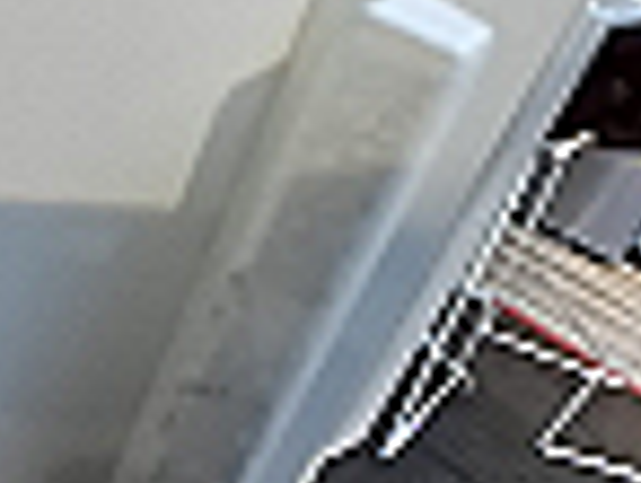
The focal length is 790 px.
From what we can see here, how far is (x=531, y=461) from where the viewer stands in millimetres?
2056

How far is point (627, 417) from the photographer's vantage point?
2498mm

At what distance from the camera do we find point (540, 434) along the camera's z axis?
2179mm

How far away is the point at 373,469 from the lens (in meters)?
1.74

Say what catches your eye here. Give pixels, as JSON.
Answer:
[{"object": "small white handle", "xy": [294, 259]}]

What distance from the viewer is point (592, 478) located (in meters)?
2.12

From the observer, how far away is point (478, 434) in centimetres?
205.6

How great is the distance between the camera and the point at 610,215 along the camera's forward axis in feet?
11.69
